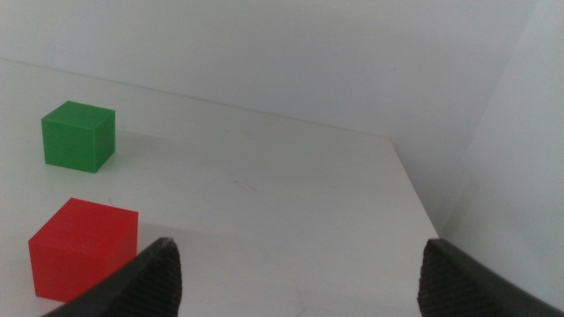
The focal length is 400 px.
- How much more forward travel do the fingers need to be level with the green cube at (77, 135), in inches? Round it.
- 11in forward.
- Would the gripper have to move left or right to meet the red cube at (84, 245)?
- Left for the red cube at (84, 245).
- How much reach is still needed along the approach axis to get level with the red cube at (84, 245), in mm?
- It's 126mm.
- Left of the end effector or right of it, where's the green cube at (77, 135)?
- From what I can see, left.
